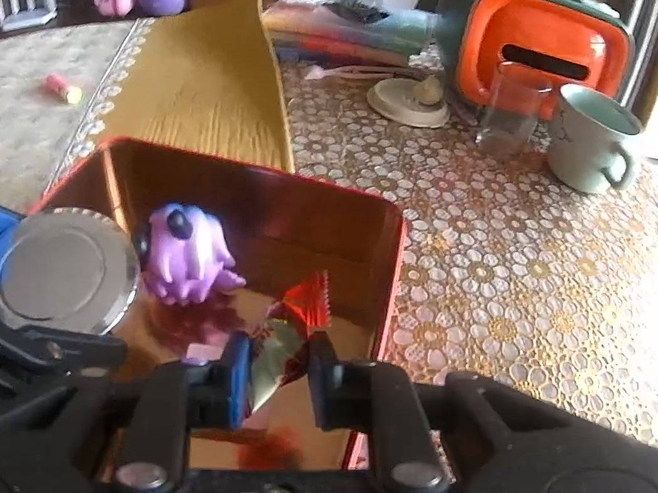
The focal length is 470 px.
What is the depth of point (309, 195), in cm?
25.5
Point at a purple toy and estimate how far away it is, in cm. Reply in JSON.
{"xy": [181, 247], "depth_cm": 21.7}
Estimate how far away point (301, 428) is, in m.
0.197
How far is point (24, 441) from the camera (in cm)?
5.8
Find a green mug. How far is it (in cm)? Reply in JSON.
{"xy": [595, 137], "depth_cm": 32.4}
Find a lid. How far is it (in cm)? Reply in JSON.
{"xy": [70, 269], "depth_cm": 17.3}
